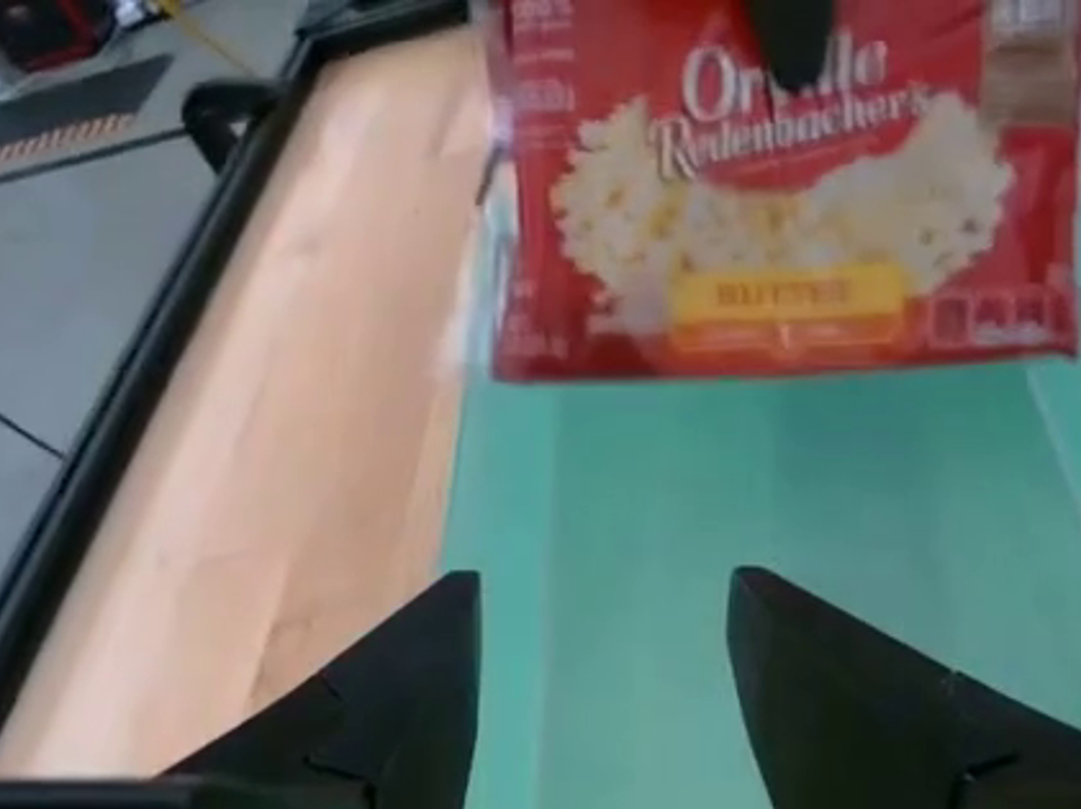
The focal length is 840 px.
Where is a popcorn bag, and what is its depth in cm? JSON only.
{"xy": [776, 232], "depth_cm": 21.5}
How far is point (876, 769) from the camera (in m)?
0.071
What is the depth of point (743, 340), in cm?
22.0
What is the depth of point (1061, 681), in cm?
21.8
